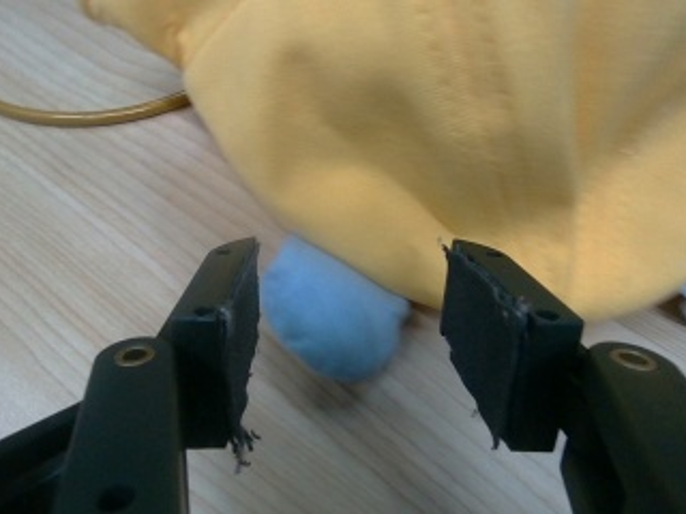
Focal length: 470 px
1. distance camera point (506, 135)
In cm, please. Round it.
12 centimetres.
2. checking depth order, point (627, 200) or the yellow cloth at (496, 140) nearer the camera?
The yellow cloth at (496, 140).
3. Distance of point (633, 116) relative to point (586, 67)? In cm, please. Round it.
2 centimetres.
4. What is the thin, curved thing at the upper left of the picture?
A yellowish-brown cord or tube
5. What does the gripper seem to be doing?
It seems to be about to grasp the soft blue item between its open jaws.
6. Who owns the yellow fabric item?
Can't tell from the photo.
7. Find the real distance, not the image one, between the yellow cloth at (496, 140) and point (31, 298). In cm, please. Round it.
15 centimetres.
